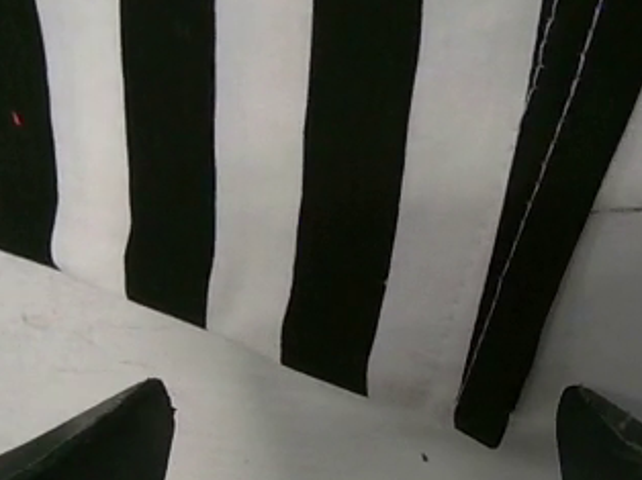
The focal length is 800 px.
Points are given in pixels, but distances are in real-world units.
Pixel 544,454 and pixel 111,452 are 8.1 centimeters apart.
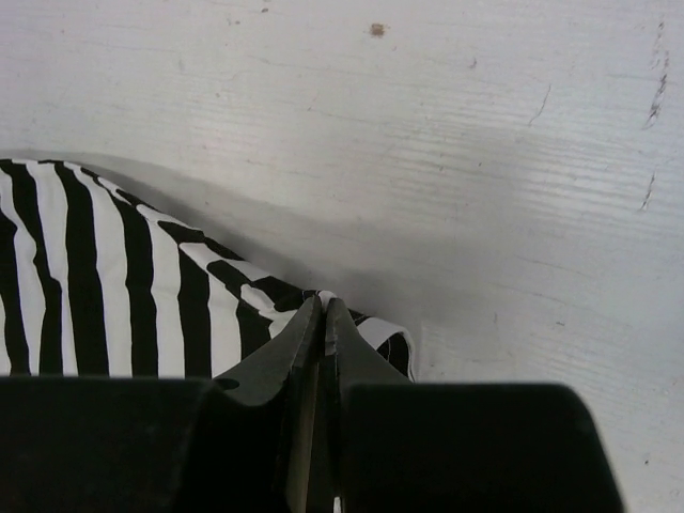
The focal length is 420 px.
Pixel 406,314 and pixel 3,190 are 25.5 centimeters apart.
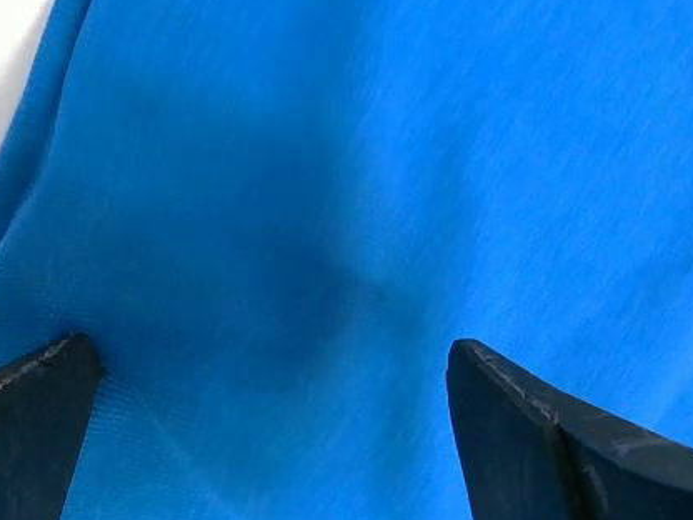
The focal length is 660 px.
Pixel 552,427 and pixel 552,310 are 8.7 centimeters apart.
